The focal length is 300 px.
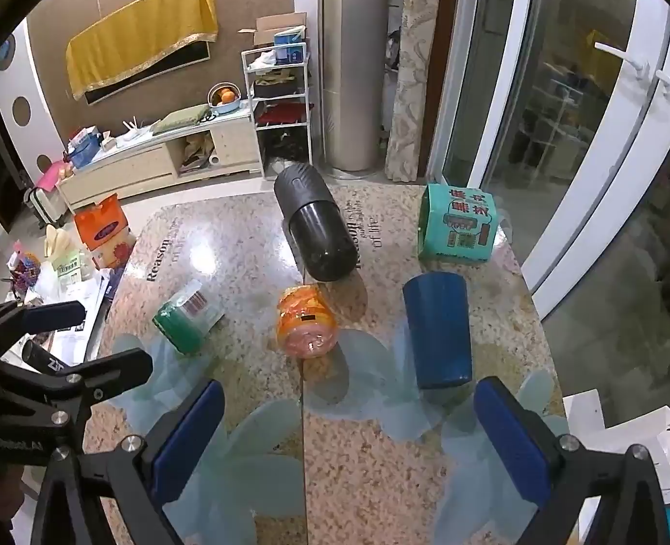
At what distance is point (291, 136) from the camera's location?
1665 mm

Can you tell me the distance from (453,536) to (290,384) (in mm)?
247

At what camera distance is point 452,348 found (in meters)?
0.268

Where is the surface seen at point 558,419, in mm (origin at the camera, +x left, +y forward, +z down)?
(-273, 256, 175)

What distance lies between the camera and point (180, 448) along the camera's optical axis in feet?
0.231

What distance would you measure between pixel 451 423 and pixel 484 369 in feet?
0.257

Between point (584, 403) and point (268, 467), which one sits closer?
point (268, 467)

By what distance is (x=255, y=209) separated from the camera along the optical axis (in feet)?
1.582

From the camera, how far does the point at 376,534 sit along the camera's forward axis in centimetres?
20.6

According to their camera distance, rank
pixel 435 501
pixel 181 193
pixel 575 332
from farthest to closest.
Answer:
1. pixel 181 193
2. pixel 575 332
3. pixel 435 501

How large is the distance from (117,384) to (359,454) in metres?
0.244

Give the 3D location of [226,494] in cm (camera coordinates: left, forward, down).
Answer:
(11.8, 23.3, 22.7)

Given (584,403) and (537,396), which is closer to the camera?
(537,396)

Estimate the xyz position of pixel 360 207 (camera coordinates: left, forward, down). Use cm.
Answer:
(-4.0, 47.3, -10.5)

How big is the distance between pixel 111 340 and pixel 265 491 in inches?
12.04

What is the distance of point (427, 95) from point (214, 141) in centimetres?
122.1

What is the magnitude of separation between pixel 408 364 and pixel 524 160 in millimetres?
1719

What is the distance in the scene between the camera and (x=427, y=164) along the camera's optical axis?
1.639 meters

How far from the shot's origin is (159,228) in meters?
0.473

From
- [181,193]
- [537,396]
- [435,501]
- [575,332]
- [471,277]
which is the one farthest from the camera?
[181,193]

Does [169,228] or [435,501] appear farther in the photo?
[169,228]

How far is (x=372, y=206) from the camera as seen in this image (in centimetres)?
47.4

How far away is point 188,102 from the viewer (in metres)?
1.568
